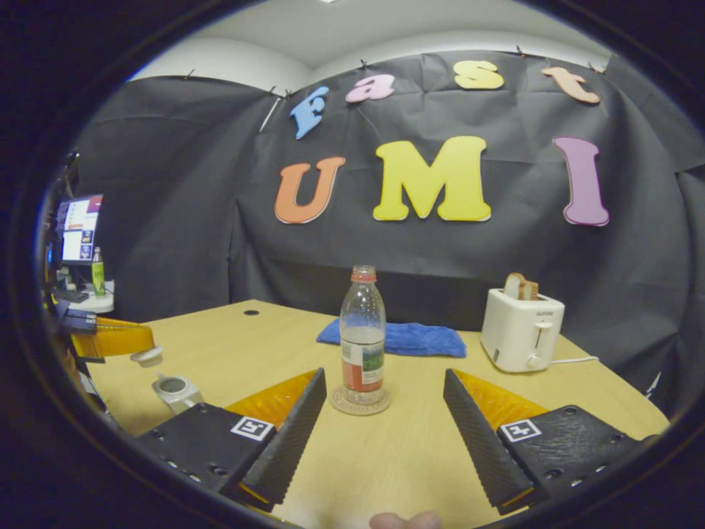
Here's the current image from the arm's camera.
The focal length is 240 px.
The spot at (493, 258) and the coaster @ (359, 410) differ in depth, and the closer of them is the coaster @ (359, 410).
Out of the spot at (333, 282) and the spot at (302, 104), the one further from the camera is the spot at (302, 104).
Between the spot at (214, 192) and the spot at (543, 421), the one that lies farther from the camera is the spot at (214, 192).
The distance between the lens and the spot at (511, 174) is 20 inches.
